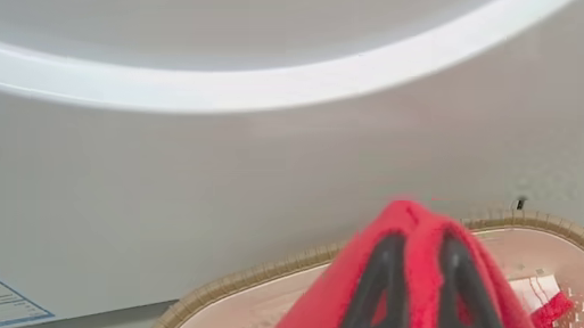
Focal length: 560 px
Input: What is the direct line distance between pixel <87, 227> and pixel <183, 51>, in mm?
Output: 141
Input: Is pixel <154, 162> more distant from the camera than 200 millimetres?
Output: yes
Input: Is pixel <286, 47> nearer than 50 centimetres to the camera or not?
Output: yes
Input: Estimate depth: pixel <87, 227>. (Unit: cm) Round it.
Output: 36
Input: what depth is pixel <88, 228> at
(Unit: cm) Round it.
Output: 37
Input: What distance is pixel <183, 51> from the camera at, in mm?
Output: 280
